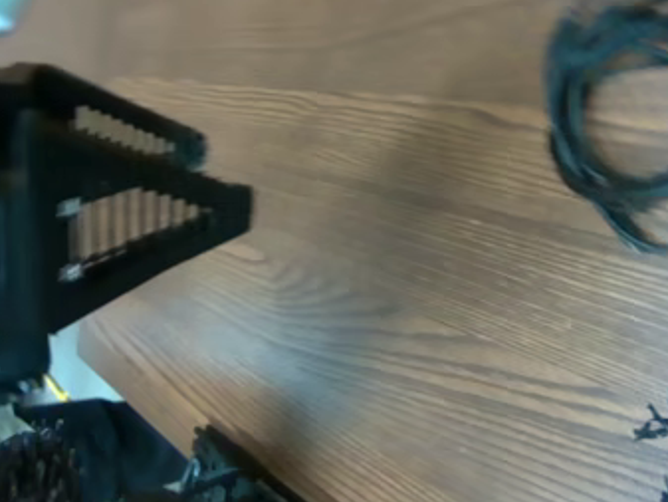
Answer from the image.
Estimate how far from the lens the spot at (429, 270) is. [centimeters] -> Its depth is about 48.2 centimeters.
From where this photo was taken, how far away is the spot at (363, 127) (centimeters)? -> That's 53.6 centimeters.
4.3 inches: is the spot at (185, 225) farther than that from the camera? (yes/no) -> yes
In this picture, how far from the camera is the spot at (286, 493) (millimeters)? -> About 611 millimeters.
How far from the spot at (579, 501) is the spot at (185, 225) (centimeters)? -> It comes to 30.8 centimeters.
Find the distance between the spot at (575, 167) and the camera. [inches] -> Its depth is about 14.6 inches.
